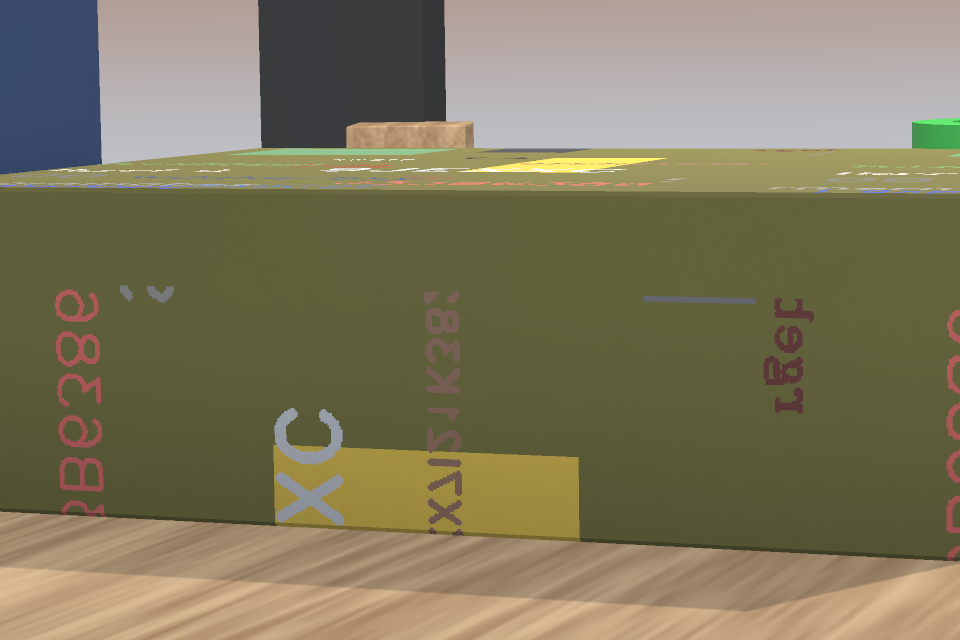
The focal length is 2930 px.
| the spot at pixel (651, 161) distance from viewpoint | 58.4 cm |
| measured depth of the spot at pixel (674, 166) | 56.3 cm |
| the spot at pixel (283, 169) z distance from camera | 57.4 cm |
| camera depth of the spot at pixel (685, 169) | 55.0 cm |
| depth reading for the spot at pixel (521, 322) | 48.9 cm |
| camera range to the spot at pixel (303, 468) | 50.7 cm |
